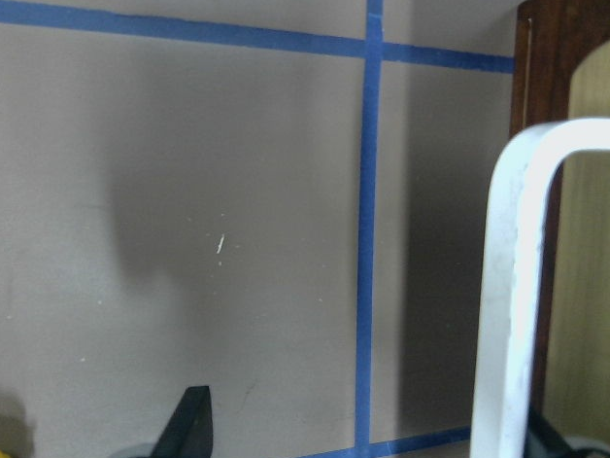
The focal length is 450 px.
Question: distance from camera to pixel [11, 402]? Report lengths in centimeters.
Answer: I'd say 21.6 cm.

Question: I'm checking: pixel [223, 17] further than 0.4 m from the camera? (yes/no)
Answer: no

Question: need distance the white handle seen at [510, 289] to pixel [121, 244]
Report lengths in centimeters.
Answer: 17.5 cm or so.

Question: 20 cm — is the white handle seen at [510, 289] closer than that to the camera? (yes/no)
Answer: yes

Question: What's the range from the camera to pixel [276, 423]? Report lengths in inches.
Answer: That's 10.2 in.

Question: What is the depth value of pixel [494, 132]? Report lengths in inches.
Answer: Looks like 11.0 in.

